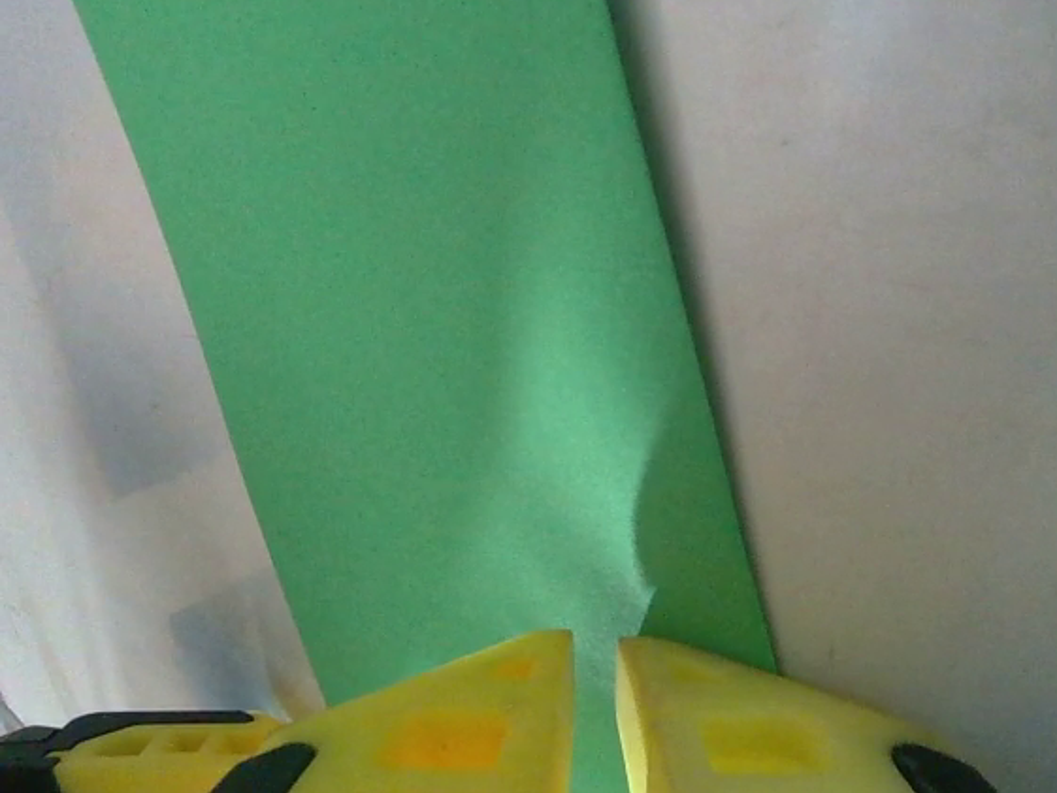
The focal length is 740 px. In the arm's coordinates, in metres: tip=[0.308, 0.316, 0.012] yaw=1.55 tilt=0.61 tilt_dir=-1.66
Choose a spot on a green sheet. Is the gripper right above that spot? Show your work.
Green sheet: pixel (436, 328)
Where the gripper would land: (610, 665)
Offset right in the picture ≈ -0.025 m
Offset up in the picture ≈ 0.040 m
Picture right, in the arm's axes = (cos(yaw), sin(yaw)) = (cos(1.55), sin(1.55)) = (0.021, 1.000)
Picture up, in the arm's axes = (-sin(yaw), cos(yaw)) = (-1.000, 0.021)
Move = offset right × picture right + offset up × picture up = -0.025 × (0.021, 1.000) + 0.040 × (-1.000, 0.021) = (-0.041, -0.024) m
Target = tip + move = (0.308, 0.316) + (-0.041, -0.024) = (0.267, 0.292) m
Length of the move = √((-0.041)² + (-0.024)²) = 0.048 m
Lined up (within 0.02 m)? 0.048 ≥ 0.02, so no
